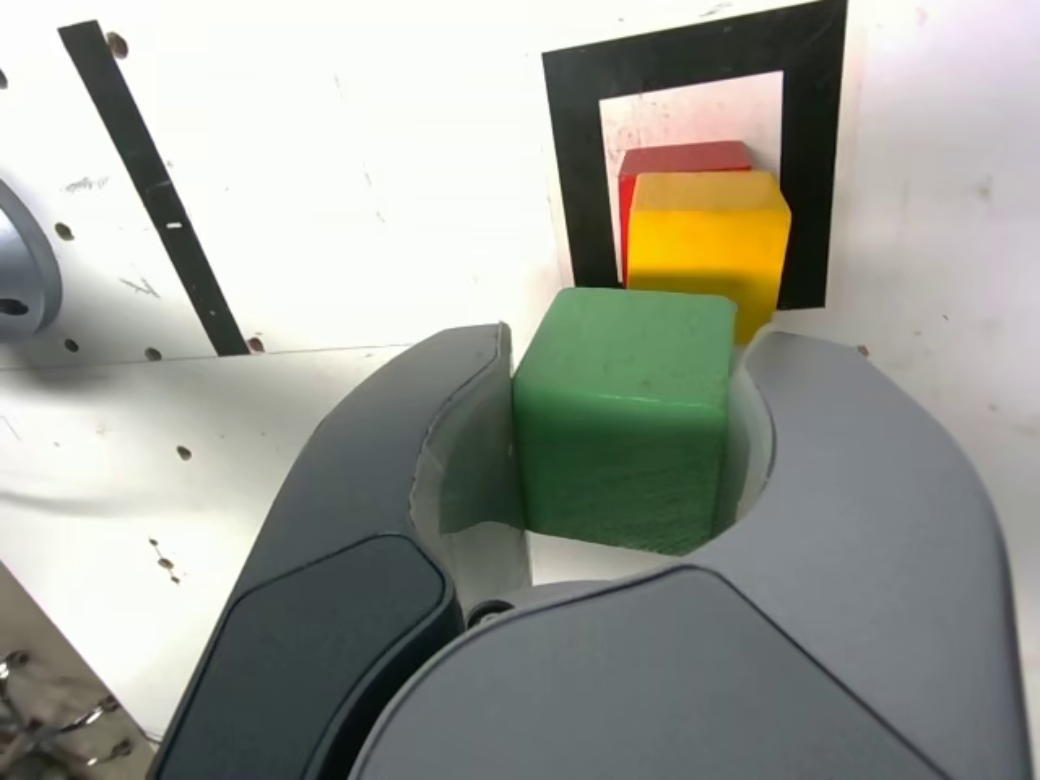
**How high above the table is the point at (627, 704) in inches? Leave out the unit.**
8.5

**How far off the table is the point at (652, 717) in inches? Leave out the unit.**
8.5

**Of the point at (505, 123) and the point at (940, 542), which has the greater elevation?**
point at (940, 542)

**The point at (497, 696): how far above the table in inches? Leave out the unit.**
8.5

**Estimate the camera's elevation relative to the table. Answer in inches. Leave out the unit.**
9.7

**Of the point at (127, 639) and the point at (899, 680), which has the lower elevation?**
point at (127, 639)

